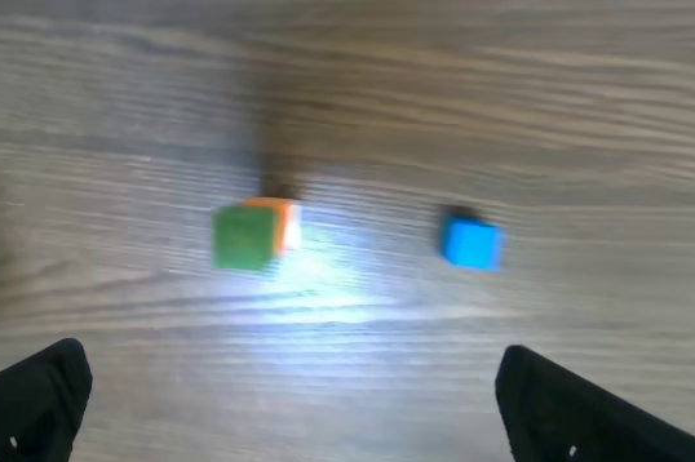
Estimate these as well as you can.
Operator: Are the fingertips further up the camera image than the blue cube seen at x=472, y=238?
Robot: No
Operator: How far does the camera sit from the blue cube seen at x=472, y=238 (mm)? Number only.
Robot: 245
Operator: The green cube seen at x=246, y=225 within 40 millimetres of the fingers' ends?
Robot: No
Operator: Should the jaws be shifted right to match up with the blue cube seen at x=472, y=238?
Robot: Yes
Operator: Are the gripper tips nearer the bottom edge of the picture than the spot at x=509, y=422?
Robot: No
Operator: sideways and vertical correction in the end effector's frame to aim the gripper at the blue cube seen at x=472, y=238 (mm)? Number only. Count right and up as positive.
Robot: [102, -43]
